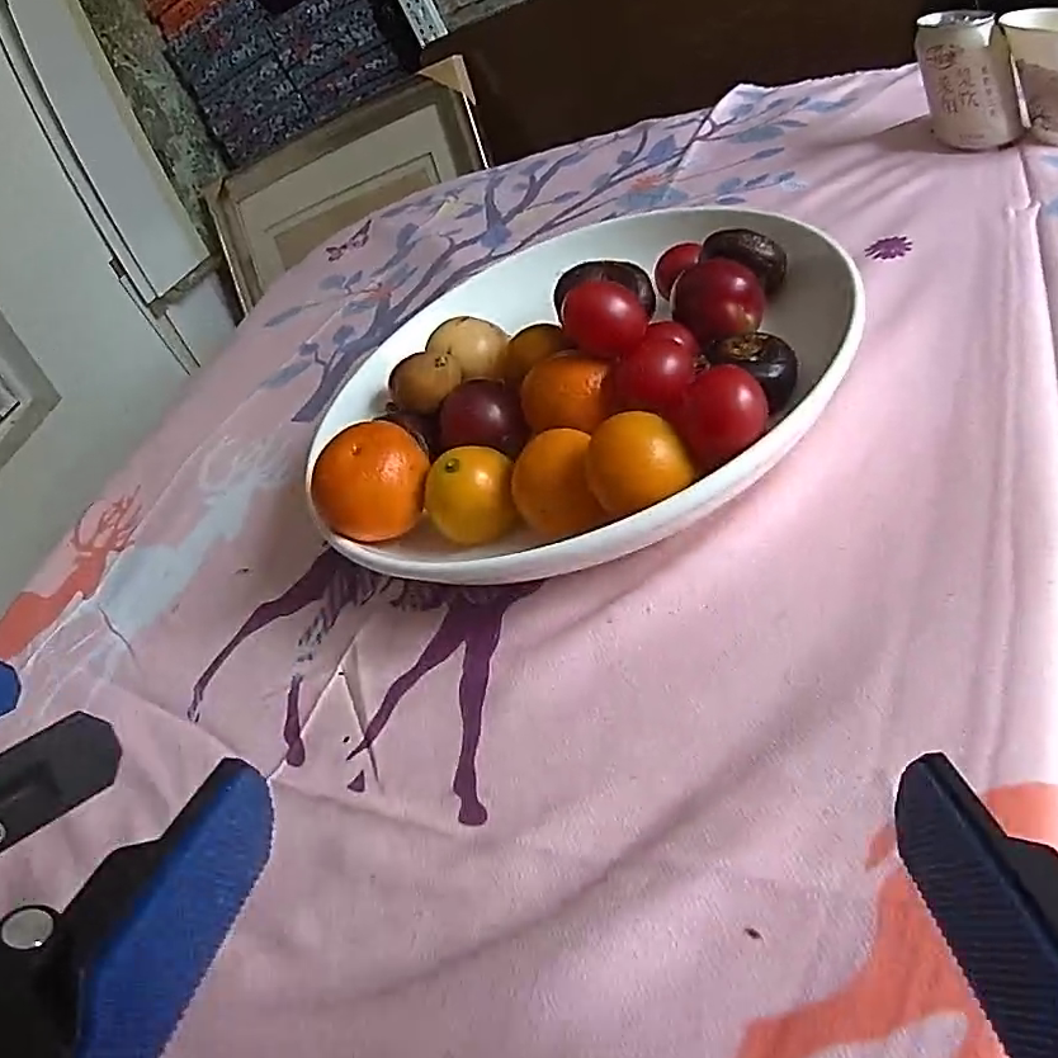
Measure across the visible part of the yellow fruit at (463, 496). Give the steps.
True size ≈ 3.2 cm
Endpoints: (424, 501), (510, 492)
Size in the image = √((510 - 424)² + (501 - 492)²) = 86 px
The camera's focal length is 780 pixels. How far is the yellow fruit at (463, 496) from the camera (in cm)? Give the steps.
Distance = focal length × true size / size in the image = 780 × 3.2 / 86 = 29.0 cm
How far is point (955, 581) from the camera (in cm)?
21.5
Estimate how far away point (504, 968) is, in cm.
18.1
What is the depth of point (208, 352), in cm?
154.4
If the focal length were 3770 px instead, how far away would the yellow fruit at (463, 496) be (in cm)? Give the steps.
Distance = focal length × true size / size in the image = 3770 × 3.2 / 86 = 140.3 cm
